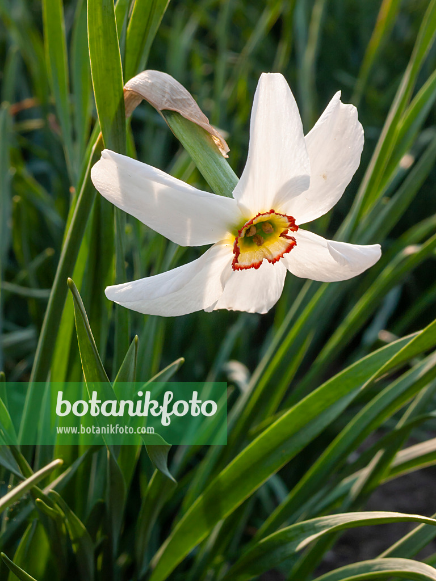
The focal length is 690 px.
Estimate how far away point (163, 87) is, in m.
0.149
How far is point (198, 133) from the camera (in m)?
0.148
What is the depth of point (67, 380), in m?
0.202
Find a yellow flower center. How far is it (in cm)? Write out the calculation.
Location: (263, 240)
Opposite edges: (232, 263), (293, 218)
Size in pixels = sqrt((293 - 232)^2 + (263 - 218)^2) = 76 px
Physical size ≈ 1.7 cm
Depth = focal length * physical size / size in pixels = 690 * 1.7 / 76 = 15.4 cm
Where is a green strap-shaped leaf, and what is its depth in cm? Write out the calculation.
Location: (87, 343)
Opposite edges: (68, 278), (107, 398)
Size in pixels = sqrt((107 - 68)^2 + (398 - 278)^2) = 126 px
Physical size ≈ 2.9 cm
Depth = focal length * physical size / size in pixels = 690 * 2.9 / 126 = 15.9 cm
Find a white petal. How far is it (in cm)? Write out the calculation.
Location: (164, 200)
Opposite edges: (93, 168), (226, 231)
Size in pixels = sqrt((226 - 93)^2 + (231 - 168)^2) = 147 px
Physical size ≈ 2.9 cm
Depth = focal length * physical size / size in pixels = 690 * 2.9 / 147 = 13.6 cm
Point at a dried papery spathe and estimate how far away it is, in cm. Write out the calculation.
Location: (168, 100)
Opposite edges: (131, 78), (229, 149)
Size in pixels = sqrt((229 - 131)^2 + (149 - 78)^2) = 121 px
Physical size ≈ 2.6 cm
Depth = focal length * physical size / size in pixels = 690 * 2.6 / 121 = 14.8 cm
